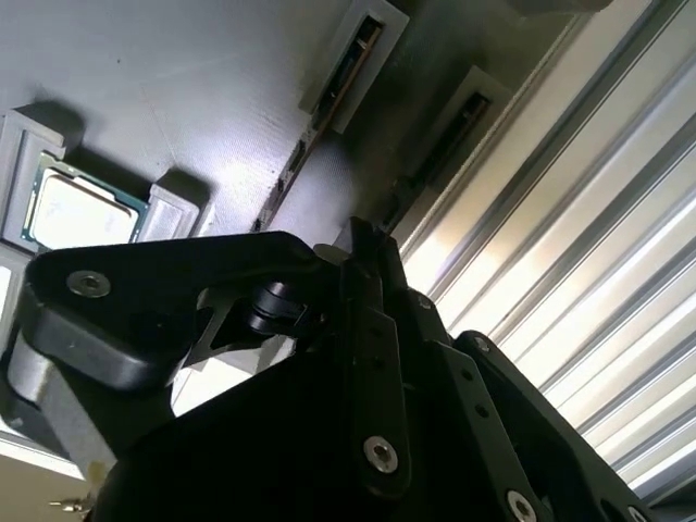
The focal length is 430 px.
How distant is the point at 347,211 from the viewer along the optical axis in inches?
6.34

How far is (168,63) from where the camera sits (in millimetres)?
136

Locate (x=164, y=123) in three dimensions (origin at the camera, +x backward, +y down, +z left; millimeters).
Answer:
(-145, -46, 62)

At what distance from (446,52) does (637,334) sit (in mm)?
156

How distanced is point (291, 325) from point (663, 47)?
0.15 m

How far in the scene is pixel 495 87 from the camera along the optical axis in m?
0.12

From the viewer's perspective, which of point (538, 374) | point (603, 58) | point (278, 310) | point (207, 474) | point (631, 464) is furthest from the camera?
point (631, 464)

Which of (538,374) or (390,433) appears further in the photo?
(538,374)

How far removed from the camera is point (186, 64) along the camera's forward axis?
0.14 meters

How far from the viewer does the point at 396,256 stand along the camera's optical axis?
0.14 m

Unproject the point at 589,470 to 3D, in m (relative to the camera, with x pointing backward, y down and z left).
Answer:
(-0.076, 0.038, -0.044)

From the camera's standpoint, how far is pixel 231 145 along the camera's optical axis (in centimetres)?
14.8

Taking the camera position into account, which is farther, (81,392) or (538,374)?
(538,374)

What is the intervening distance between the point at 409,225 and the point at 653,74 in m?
0.10

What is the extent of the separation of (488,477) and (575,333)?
6.26 inches

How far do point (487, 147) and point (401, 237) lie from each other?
0.05 meters

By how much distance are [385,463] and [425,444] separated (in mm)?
16

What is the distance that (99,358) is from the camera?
0.07 metres

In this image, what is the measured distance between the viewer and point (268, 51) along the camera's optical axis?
13.4 cm

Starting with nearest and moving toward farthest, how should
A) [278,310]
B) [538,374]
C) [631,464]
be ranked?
1. [278,310]
2. [538,374]
3. [631,464]

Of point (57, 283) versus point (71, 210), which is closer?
point (57, 283)

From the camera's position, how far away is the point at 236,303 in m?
0.10

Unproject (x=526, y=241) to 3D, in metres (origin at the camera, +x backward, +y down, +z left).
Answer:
(-0.174, -0.007, -0.073)
